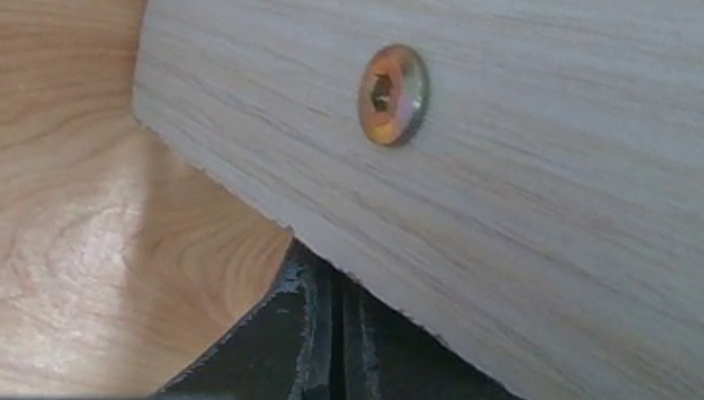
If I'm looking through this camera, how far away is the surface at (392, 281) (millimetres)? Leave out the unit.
100

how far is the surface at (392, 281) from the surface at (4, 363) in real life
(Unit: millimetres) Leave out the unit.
120

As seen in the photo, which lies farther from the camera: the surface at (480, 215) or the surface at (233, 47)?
surface at (233, 47)

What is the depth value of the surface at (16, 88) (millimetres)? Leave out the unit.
169

